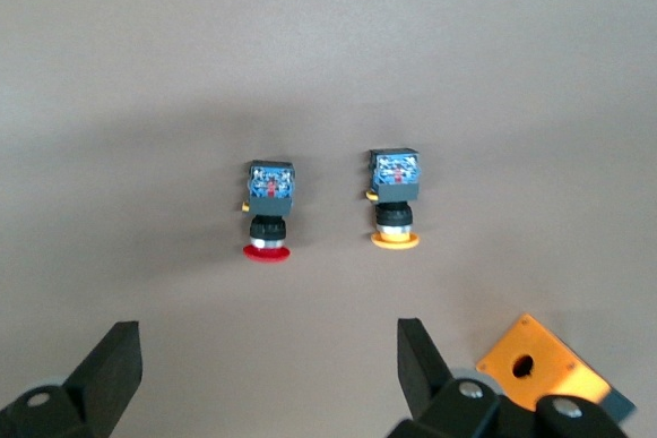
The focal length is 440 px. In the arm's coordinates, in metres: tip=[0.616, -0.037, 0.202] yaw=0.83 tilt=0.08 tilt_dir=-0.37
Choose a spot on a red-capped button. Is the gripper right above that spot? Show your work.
Red-capped button: at (268, 213)
Going straight down, the gripper lands at: (274, 202)
Gap right in the picture ≈ -0.005 m
Gap up in the picture ≈ -0.008 m
Picture right, in the arm's axes = (cos(yaw), sin(yaw)) = (cos(0.83), sin(0.83)) = (0.675, 0.738)
Picture up, in the arm's axes = (-sin(yaw), cos(yaw)) = (-0.738, 0.675)
Move = gap right × picture right + gap up × picture up = -0.005 × (0.675, 0.738) + (-0.008) × (-0.738, 0.675) = (0.003, -0.009) m
New position = tip + move = (0.616, -0.037) + (0.003, -0.009) = (0.619, -0.046) m
Length of the move = √(0.003² + (-0.009)²) = 0.009 m
Lined up (within 0.02 m)? 0.009 < 0.02, so yes
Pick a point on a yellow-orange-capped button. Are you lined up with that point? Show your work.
Yellow-orange-capped button: at (395, 203)
Going straight down, the gripper lands at: (274, 202)
Gap right in the picture ≈ 0.095 m
Gap up in the picture ≈ -0.004 m
Picture right, in the arm's axes = (cos(yaw), sin(yaw)) = (cos(0.83), sin(0.83)) = (0.675, 0.738)
Picture up, in the arm's axes = (-sin(yaw), cos(yaw)) = (-0.738, 0.675)
Move = gap right × picture right + gap up × picture up = 0.095 × (0.675, 0.738) + (-0.004) × (-0.738, 0.675) = (0.067, 0.067) m
New position = tip + move = (0.616, -0.037) + (0.067, 0.067) = (0.683, 0.030) m
Length of the move = √(0.067² + 0.067²) = 0.095 m
Lined up (within 0.02 m)? 0.095 ≥ 0.02, so no
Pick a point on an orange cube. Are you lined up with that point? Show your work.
Orange cube: at (544, 370)
Going straight down, the gripper lands at: (274, 202)
Gap right in the picture ≈ 0.213 m
Gap up in the picture ≈ -0.138 m
Picture right, in the arm's axes = (cos(yaw), sin(yaw)) = (cos(0.83), sin(0.83)) = (0.675, 0.738)
Picture up, in the arm's axes = (-sin(yaw), cos(yaw)) = (-0.738, 0.675)
Move = gap right × picture right + gap up × picture up = 0.213 × (0.675, 0.738) + (-0.138) × (-0.738, 0.675) = (0.246, 0.064) m
New position = tip + move = (0.616, -0.037) + (0.246, 0.064) = (0.862, 0.027) m
Length of the move = √(0.246² + 0.064²) = 0.254 m
Lined up (within 0.02 m)? 0.254 ≥ 0.02, so no
